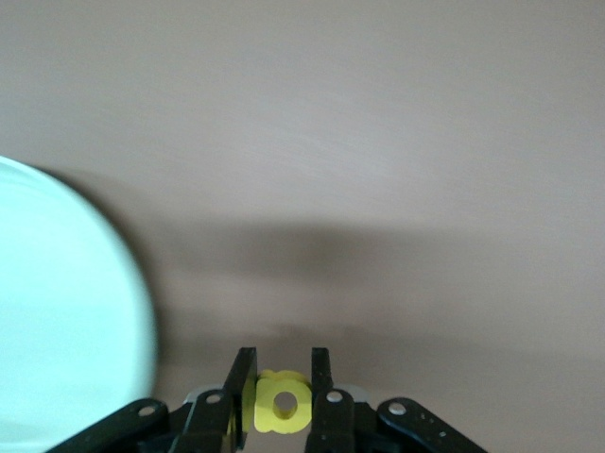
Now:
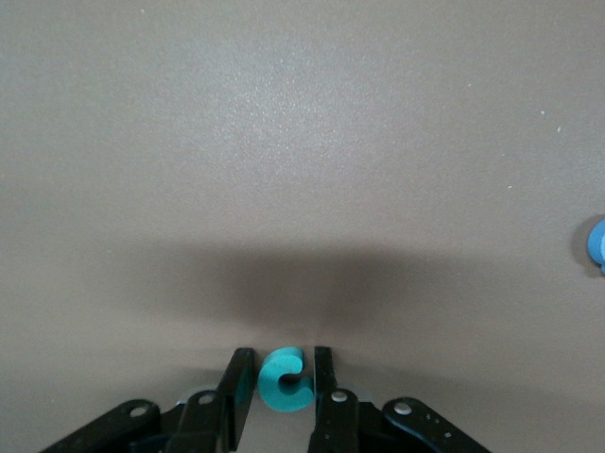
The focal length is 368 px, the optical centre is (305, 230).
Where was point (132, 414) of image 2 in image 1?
on the gripper
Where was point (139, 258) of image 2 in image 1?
out of view
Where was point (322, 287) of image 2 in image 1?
out of view
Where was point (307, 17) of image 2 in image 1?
[558, 387]
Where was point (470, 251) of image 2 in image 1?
out of view
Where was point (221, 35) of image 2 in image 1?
[499, 399]
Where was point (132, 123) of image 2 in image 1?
out of view
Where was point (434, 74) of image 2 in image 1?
out of view
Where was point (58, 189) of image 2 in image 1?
out of view
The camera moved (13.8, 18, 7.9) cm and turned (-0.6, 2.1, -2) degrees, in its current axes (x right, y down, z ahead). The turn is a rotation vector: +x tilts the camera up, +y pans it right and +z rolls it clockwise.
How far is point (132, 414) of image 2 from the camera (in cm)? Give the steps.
Match in image 1: it moves with the camera, so can't triangulate
Depth ≈ 10.6 cm
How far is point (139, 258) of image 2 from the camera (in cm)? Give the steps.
Match in image 1: out of view, so can't triangulate
Depth ≈ 15.3 cm
